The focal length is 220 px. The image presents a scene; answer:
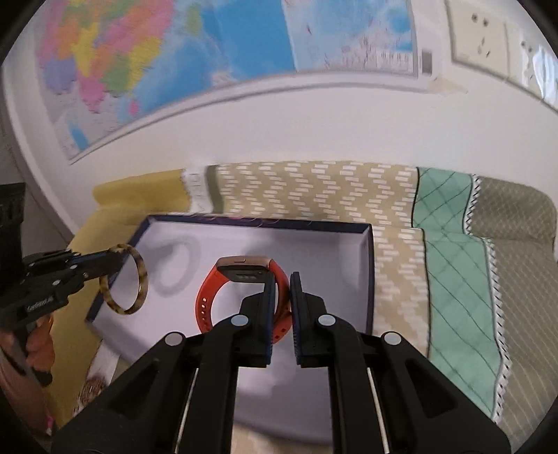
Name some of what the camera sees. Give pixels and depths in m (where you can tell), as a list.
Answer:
- bangle [142, 282]
- box [314, 259]: 0.208 m
- orange watch [209, 297]: 0.142 m

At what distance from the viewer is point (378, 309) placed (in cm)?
16.3

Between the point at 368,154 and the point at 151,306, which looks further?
the point at 368,154

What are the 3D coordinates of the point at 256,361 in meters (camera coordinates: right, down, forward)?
(-0.009, 0.048, 0.065)

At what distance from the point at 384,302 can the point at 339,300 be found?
0.042 metres

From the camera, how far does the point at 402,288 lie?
0.167 m

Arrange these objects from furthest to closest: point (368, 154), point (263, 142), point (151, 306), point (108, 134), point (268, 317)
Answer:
point (108, 134)
point (263, 142)
point (368, 154)
point (151, 306)
point (268, 317)

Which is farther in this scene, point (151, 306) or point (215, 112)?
point (215, 112)

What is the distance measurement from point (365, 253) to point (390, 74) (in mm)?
190

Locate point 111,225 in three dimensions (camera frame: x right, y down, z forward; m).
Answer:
(-0.361, 0.002, 0.350)

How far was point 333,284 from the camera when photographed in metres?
0.187

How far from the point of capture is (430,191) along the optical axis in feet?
0.714

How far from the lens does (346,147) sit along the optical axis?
24.1 cm

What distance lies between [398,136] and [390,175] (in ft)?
0.162

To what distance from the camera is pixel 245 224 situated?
233 millimetres

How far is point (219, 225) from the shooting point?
247 mm

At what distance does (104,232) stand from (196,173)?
26.0 cm

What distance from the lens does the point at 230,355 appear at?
0.059 meters
